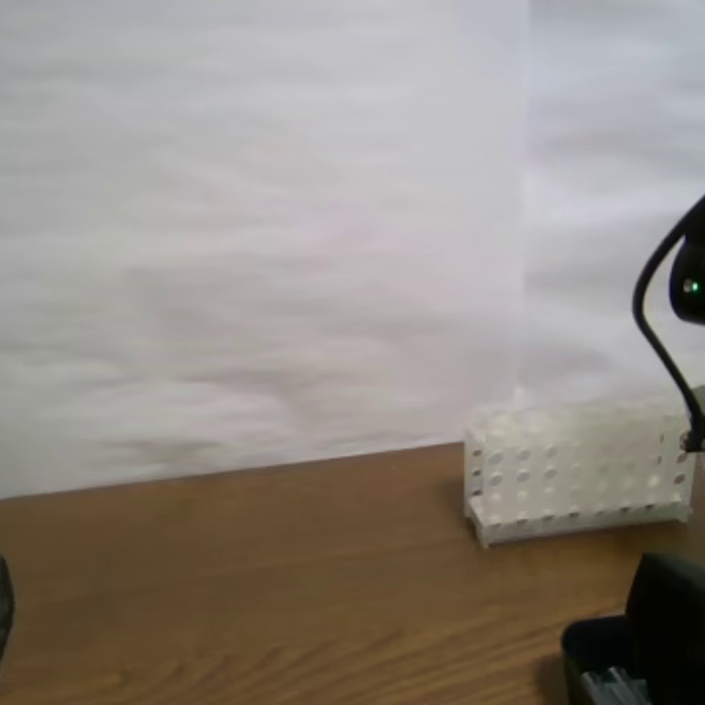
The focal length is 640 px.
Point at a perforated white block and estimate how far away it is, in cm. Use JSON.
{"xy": [578, 470], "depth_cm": 51.0}
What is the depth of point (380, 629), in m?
0.44
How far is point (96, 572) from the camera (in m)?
0.53
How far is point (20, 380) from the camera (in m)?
0.61
